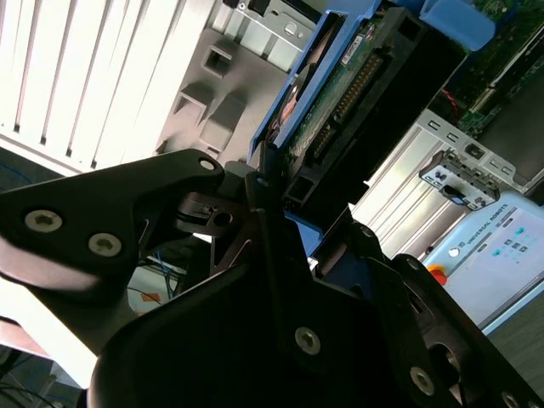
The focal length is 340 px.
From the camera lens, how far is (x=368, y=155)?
0.392 feet

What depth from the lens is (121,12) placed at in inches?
16.52

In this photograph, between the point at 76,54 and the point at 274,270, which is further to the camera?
the point at 76,54

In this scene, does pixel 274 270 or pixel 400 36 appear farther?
pixel 400 36

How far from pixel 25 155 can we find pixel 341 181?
0.578 meters

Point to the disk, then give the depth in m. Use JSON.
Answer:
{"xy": [340, 94], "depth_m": 0.116}

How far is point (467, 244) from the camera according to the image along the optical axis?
0.524 metres

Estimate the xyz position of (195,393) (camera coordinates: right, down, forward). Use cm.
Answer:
(-1.3, 3.2, 5.6)

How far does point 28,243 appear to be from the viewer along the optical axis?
2.50 inches

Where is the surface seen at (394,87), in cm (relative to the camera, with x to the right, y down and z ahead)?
(4.0, -3.7, 10.9)

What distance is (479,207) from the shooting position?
391mm

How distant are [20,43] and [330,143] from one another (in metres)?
0.518

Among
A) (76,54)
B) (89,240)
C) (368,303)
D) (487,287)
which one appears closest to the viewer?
(89,240)

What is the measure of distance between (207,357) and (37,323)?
3.7 centimetres

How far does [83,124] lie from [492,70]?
1.773 feet

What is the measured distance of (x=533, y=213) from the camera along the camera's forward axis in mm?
498

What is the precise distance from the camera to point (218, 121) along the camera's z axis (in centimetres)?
34.0

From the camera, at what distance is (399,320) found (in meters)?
0.084
